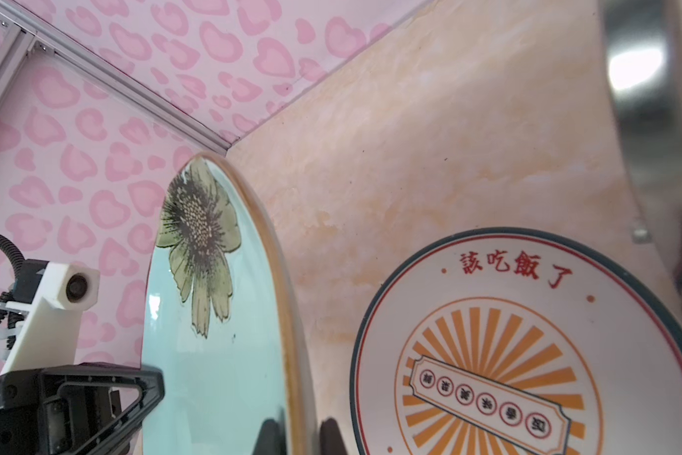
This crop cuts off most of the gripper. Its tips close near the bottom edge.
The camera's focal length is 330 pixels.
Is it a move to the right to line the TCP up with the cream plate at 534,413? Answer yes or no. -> yes
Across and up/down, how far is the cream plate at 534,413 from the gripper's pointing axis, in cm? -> right by 12.7 / down by 6.2
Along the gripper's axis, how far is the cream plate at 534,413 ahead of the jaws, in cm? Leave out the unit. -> 5.7
